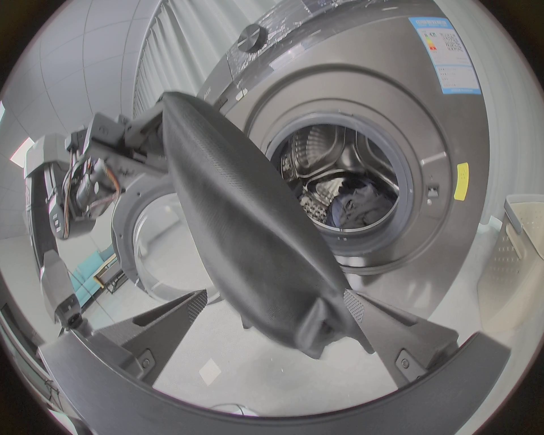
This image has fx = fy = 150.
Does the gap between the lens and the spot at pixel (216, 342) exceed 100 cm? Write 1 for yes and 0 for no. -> 0
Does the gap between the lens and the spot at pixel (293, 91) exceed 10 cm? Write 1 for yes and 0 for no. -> 1
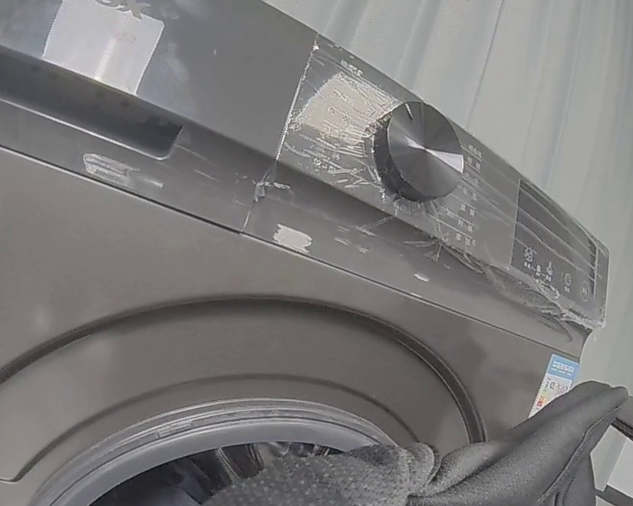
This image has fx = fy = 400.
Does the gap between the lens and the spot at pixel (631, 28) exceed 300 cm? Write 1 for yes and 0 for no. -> 0
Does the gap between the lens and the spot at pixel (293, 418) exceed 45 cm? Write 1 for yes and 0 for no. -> 0
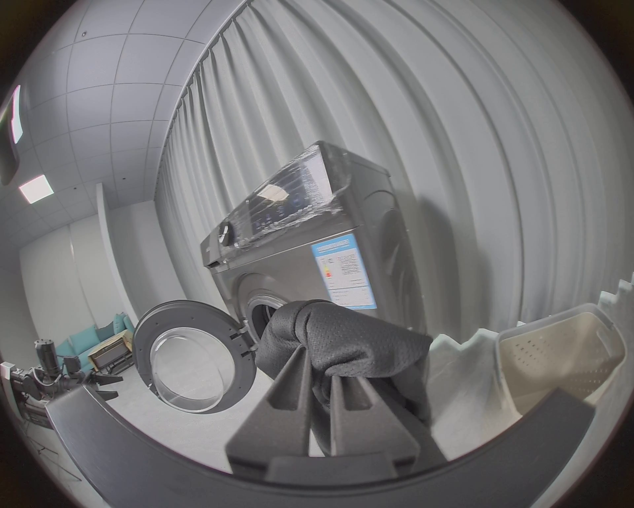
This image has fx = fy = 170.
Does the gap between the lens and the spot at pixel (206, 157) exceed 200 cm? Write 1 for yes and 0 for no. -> 0
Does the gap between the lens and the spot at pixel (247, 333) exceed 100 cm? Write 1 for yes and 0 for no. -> 0
